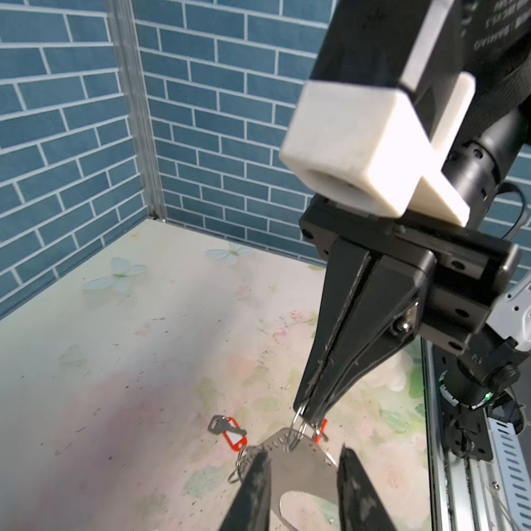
The arm's lateral step to align the jaws with the orange-red tag at (236, 439) is 8.7 centimetres to the left.
In the pointing direction, the distance still to close between the jaws and the orange-red tag at (236, 439) is 21.8 centimetres.
